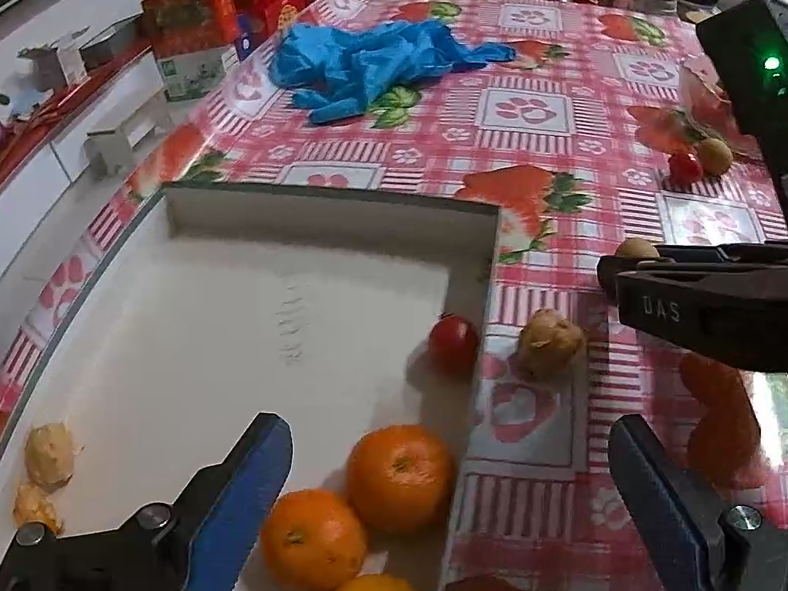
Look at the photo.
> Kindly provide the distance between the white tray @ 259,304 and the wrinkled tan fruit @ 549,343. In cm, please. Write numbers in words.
Fourteen centimetres
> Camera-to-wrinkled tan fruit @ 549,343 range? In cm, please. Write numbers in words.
Nineteen centimetres
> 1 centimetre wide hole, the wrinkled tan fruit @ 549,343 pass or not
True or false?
False
